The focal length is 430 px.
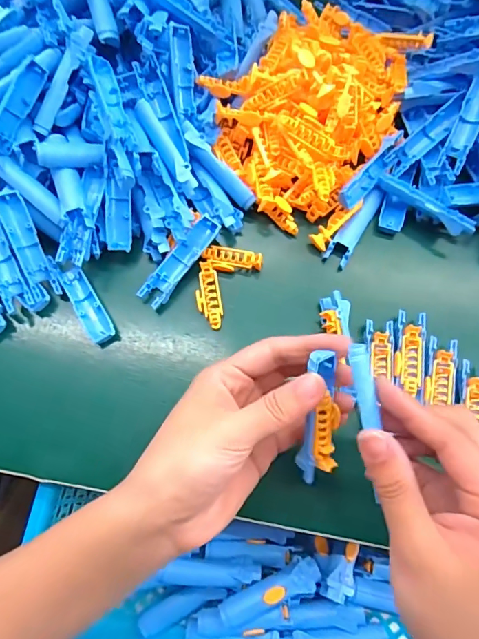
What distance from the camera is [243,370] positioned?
235mm

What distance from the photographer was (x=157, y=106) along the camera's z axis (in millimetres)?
321

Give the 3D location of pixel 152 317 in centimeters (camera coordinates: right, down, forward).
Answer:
(-6.6, -0.1, 32.4)

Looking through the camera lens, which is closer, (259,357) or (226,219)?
(259,357)

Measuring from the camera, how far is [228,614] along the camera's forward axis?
312 mm

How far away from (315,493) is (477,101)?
309 mm

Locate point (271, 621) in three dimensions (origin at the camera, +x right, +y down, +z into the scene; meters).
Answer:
(0.024, 0.224, 0.319)

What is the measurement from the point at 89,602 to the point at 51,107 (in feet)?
1.031

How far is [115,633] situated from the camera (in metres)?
0.349

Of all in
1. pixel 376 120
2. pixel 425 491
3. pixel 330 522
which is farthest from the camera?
pixel 376 120

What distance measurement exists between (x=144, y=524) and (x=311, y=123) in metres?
0.278

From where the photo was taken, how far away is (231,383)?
0.233 meters

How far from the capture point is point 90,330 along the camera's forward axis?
30.5 cm

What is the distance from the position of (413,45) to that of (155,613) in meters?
0.515

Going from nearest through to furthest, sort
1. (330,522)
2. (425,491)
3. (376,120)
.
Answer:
1. (425,491)
2. (330,522)
3. (376,120)

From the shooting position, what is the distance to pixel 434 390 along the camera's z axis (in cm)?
28.7

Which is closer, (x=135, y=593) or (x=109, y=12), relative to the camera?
(x=109, y=12)

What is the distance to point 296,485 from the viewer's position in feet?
0.998

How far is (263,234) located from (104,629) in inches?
13.74

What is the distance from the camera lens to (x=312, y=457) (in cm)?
23.7

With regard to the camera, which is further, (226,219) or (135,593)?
(135,593)

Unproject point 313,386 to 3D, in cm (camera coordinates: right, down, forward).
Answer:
(3.7, 3.3, 21.4)
